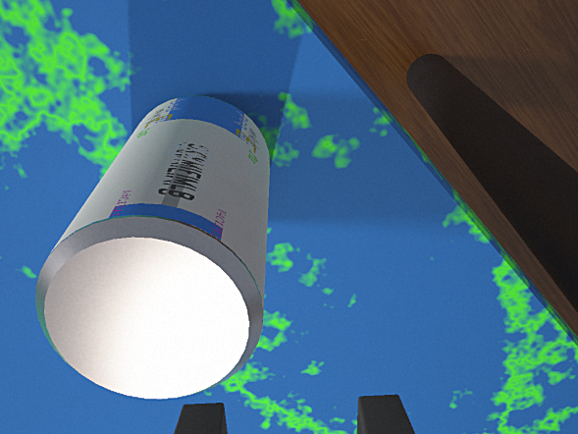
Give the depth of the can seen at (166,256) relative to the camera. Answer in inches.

It's about 5.9 inches away.

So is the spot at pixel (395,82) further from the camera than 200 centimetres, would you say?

No.

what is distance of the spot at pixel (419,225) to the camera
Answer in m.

About 0.286 metres from the camera.

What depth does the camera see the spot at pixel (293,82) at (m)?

Around 0.250 metres.

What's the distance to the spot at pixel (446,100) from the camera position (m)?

Somewhere near 0.881 metres.

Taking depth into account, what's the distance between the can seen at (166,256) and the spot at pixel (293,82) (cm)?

About 12.8 centimetres, straight-line.

